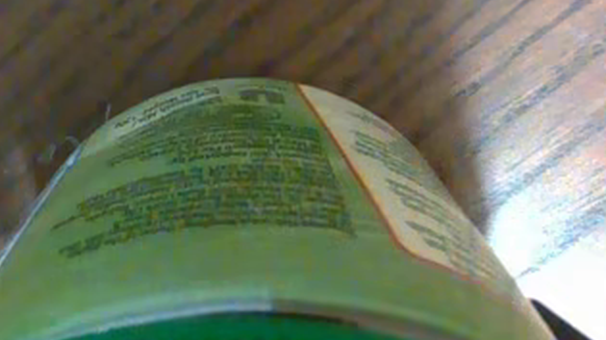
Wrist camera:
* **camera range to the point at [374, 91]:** 4 inches.
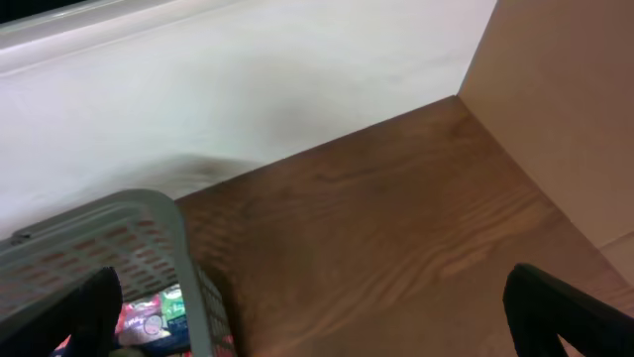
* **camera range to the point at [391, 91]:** 26 inches.
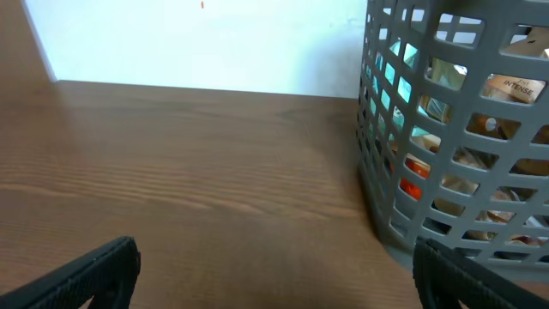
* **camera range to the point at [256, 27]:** 21 inches.
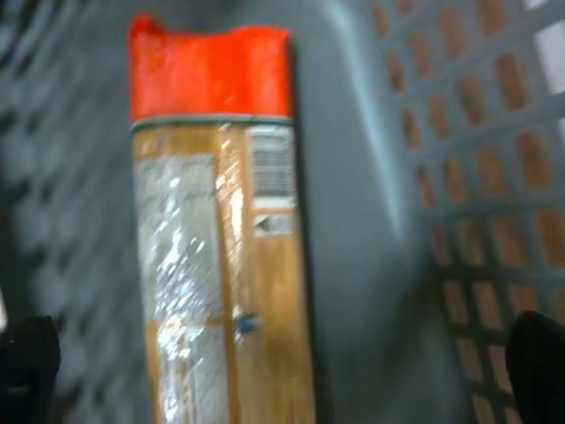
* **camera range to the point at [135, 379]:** 8 inches.
